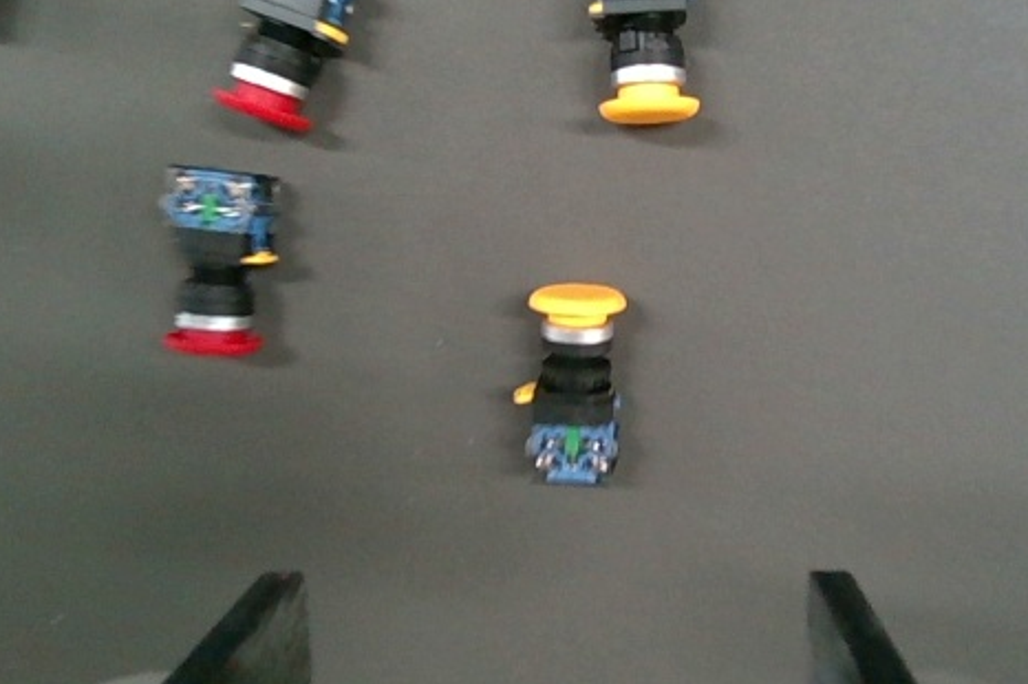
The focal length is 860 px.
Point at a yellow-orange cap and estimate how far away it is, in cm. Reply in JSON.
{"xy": [570, 303], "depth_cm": 33.5}
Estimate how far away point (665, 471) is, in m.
0.37
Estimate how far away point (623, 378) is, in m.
0.37
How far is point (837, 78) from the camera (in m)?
0.34
